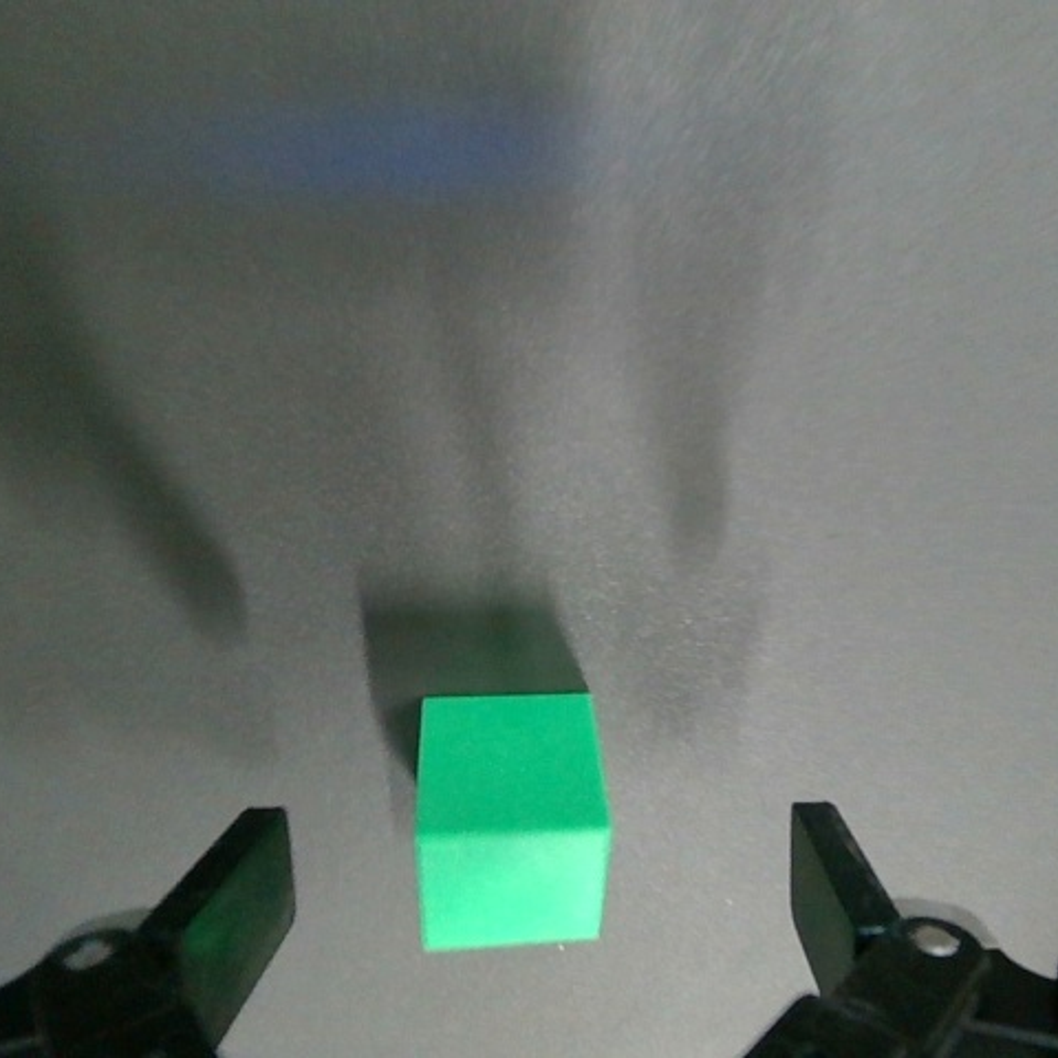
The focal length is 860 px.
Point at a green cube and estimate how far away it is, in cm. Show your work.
Pixel: (514, 810)
Opposite edges: (509, 694), (517, 941)
Span in pixels = sqrt((517 - 509)^2 + (941 - 694)^2) = 247 px
Real span ≈ 4.7 cm
Depth = focal length * real span / span in pixels = 860 * 4.7 / 247 = 16.4 cm
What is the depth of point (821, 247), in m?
0.132
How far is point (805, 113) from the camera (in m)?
0.121
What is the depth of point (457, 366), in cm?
13.6
